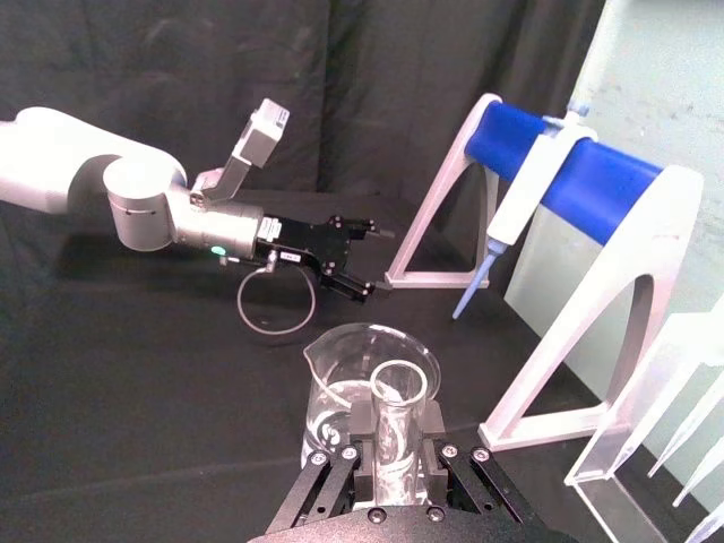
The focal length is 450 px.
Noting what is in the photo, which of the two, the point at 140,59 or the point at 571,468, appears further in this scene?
the point at 140,59

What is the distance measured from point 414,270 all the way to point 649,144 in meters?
0.458

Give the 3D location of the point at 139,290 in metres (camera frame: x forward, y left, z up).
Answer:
(0.540, 0.270, -0.022)

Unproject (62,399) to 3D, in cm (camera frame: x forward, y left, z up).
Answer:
(38.9, 26.4, -11.3)

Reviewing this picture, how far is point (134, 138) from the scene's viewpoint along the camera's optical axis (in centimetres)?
78.0

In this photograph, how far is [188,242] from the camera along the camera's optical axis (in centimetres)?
45.6

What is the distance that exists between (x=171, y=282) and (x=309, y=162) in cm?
41.5

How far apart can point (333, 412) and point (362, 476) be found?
0.166m

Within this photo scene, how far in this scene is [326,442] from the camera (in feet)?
1.024

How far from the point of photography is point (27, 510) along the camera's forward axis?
31.0 centimetres

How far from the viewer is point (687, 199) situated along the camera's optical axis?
318mm

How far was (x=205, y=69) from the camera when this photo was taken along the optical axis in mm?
746

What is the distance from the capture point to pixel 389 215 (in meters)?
0.881

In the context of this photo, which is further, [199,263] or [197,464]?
[199,263]

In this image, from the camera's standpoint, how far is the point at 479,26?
2.679ft

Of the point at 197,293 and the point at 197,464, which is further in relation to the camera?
the point at 197,293

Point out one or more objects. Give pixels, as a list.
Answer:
- tube (396, 396)
- beaker (368, 375)

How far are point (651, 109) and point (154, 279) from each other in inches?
32.39
